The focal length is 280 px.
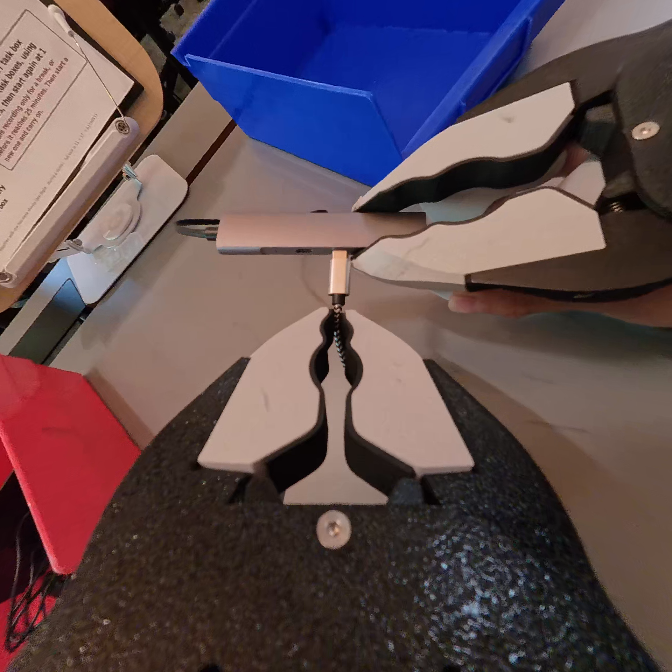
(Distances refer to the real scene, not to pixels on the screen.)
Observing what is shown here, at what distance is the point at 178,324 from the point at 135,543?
312 millimetres

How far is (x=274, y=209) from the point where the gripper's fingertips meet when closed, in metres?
0.23

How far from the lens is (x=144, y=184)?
1.429 feet

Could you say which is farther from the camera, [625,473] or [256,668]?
[625,473]

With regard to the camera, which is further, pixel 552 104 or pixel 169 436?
pixel 552 104

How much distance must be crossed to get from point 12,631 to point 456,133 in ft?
1.58

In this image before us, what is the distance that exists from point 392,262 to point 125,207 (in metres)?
0.48

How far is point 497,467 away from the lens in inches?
2.47

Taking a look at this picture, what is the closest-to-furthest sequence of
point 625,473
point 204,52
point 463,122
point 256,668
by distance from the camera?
point 256,668 → point 463,122 → point 625,473 → point 204,52

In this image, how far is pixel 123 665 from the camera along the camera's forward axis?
3.6 centimetres

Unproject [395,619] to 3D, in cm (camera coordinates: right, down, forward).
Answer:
(0.8, 4.0, 4.0)

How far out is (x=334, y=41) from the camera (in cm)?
36.2

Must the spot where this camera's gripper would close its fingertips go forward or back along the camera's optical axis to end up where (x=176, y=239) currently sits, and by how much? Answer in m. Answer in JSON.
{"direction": "forward", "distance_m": 0.228}

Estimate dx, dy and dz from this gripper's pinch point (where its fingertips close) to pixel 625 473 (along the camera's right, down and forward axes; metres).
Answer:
(0.158, 0.085, 0.010)

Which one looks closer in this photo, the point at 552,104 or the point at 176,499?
the point at 176,499

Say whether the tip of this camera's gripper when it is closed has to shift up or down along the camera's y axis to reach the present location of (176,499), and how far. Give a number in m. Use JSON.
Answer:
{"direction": "down", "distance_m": 0.044}

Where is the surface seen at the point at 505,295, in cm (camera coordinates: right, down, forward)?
(7.6, -1.8, 12.7)

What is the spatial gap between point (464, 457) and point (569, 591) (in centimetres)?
2.5

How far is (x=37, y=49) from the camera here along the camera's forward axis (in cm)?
25.1

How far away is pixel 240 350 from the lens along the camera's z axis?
0.28 m

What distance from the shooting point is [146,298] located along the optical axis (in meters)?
0.36

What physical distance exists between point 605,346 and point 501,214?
134mm

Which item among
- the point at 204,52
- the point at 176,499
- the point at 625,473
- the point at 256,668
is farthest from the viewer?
the point at 204,52

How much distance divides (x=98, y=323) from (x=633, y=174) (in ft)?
1.67

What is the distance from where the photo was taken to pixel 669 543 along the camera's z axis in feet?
0.46

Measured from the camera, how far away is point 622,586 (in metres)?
0.14

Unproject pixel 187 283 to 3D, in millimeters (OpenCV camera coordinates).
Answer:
(-178, -63, 337)
